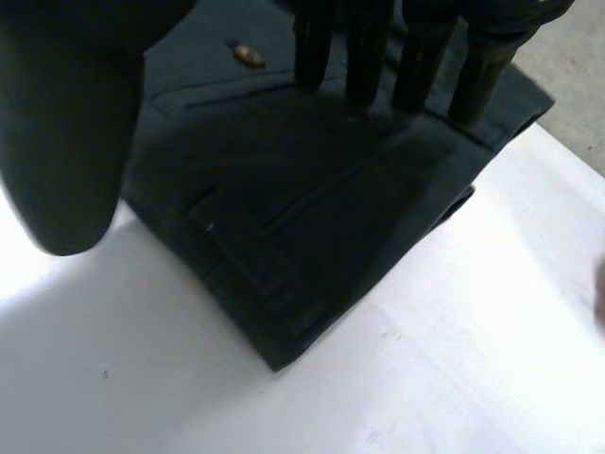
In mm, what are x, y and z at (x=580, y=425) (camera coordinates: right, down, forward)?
(140, 100, 184)

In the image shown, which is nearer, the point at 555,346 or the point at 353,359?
the point at 353,359

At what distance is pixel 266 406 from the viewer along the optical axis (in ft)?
0.40

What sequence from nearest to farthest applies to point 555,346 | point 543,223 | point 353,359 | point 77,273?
point 77,273
point 353,359
point 555,346
point 543,223

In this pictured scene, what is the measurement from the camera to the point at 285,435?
118 mm

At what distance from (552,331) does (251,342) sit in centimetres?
19.4

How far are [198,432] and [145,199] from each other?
0.09m

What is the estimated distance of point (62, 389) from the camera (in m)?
0.10

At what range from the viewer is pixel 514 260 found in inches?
10.03

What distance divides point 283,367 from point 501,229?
0.22 meters

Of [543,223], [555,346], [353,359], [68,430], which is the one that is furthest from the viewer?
[543,223]

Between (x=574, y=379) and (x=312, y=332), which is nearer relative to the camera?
(x=312, y=332)

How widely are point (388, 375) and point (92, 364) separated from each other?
0.353 ft

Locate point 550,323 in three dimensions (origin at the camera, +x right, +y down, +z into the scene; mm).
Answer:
(155, 62, 227)

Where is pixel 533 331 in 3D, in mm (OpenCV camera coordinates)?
(136, 62, 214)

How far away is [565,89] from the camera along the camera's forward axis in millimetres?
530

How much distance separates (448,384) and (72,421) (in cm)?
14.2

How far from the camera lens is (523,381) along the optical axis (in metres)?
0.18

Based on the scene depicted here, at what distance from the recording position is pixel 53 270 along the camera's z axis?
118mm

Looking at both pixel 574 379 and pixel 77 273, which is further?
pixel 574 379

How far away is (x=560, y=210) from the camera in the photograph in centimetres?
35.9

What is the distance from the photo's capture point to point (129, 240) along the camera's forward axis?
0.445 ft

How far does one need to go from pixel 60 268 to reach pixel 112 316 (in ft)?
0.08
